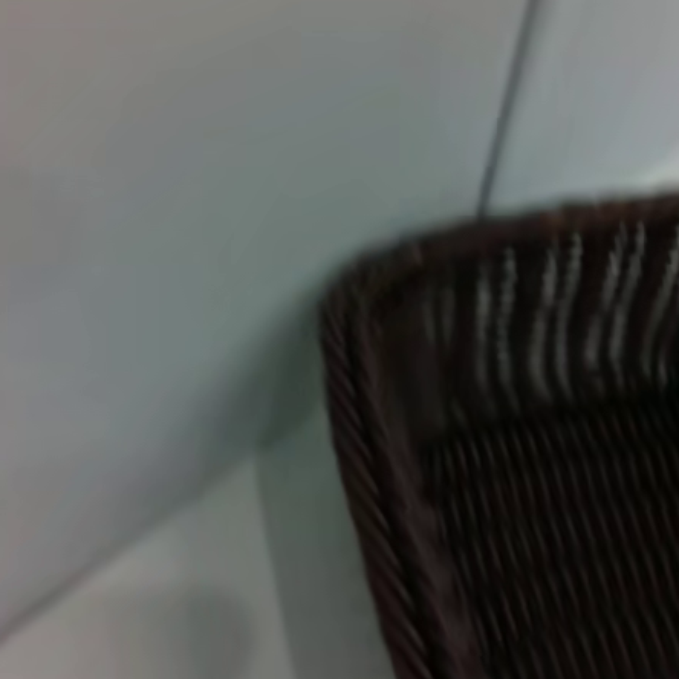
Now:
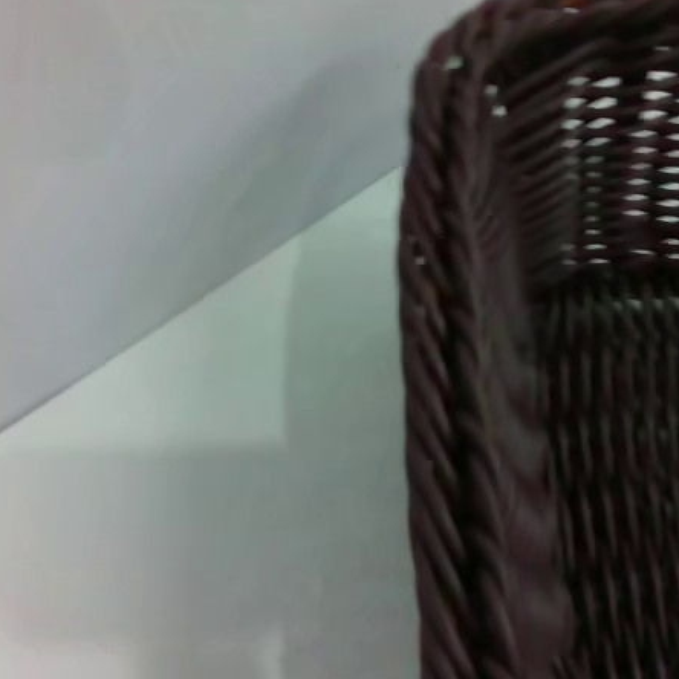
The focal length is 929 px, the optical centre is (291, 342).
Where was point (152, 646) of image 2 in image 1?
out of view
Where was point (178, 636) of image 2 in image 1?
out of view
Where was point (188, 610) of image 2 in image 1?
out of view
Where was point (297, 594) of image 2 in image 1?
out of view
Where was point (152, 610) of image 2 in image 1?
out of view
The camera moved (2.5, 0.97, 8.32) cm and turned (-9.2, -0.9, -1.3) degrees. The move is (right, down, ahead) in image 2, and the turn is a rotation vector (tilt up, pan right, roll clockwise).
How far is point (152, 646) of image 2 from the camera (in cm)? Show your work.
In image 1: out of view, so can't triangulate
Depth ≈ 34.4 cm
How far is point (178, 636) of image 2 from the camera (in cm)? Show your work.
In image 1: out of view, so can't triangulate
Depth ≈ 34.6 cm
